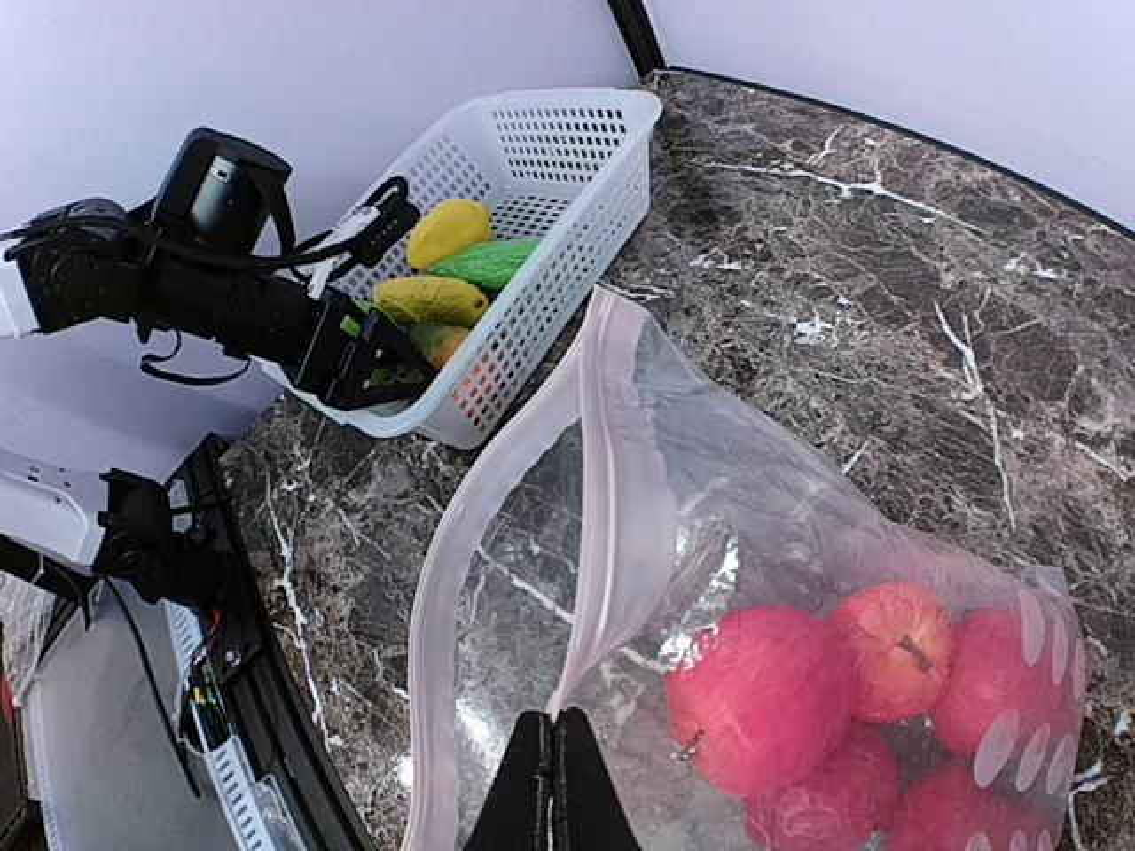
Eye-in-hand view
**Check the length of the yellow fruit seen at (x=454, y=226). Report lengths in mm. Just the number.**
83

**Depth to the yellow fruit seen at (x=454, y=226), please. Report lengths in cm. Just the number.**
53.2

